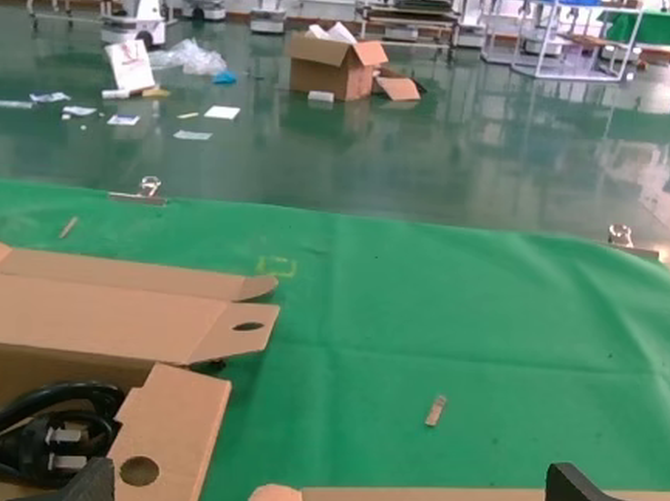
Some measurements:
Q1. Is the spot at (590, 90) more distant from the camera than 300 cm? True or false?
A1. True

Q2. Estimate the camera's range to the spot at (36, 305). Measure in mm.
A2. 470

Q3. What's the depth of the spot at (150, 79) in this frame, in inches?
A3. 156.0

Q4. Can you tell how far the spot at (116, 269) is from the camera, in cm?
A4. 58.2

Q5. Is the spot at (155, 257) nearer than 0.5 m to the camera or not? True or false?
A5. False

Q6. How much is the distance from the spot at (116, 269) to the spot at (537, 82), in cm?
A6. 492.4

